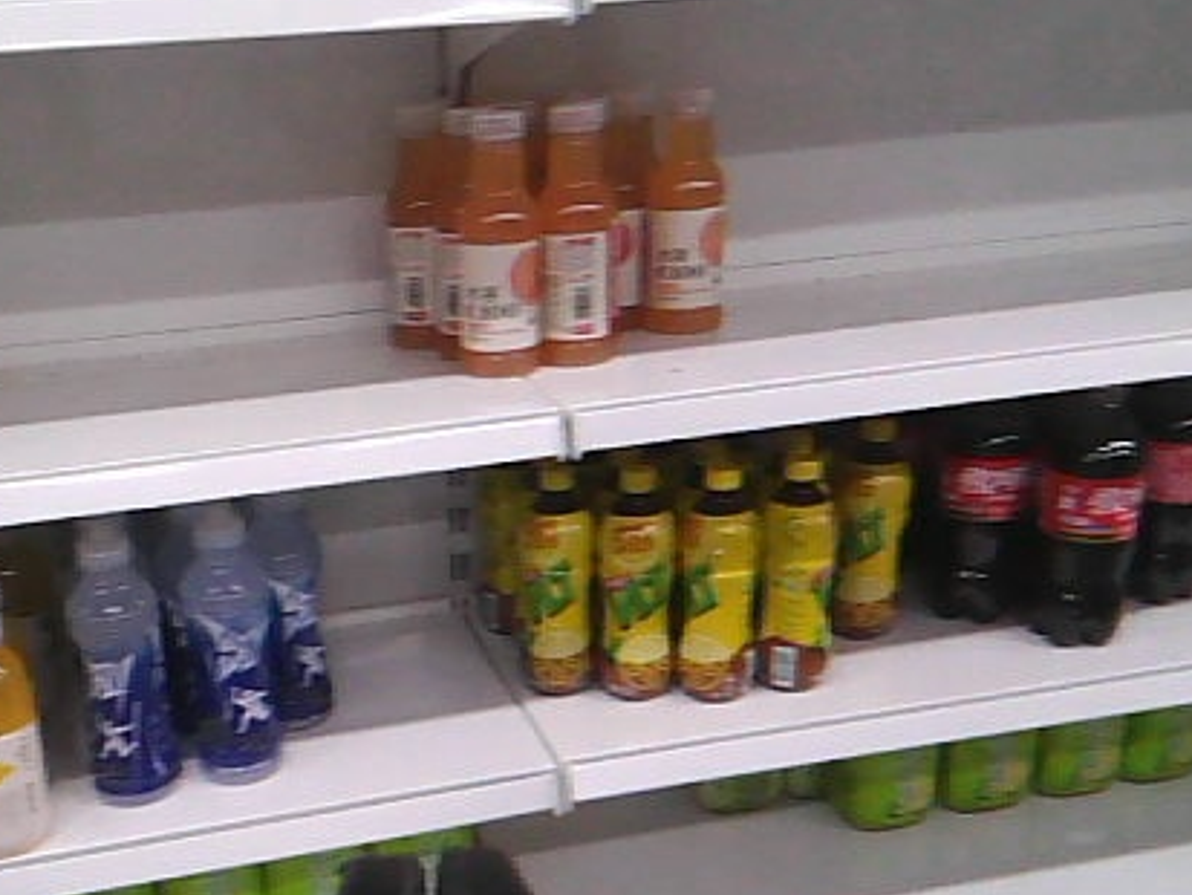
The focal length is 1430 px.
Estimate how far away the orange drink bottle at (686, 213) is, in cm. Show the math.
Real size ≈ 19.9 cm
Endpoints: (684, 333), (689, 91)
Size in the image = √((689 - 684)² + (333 - 91)²) = 242 px
Distance from the camera = focal length × real size / size in the image = 1430 × 19.9 / 242 = 117.6 cm
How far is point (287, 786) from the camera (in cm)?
116.5
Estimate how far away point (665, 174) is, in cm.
118.2
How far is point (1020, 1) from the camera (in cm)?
133.3
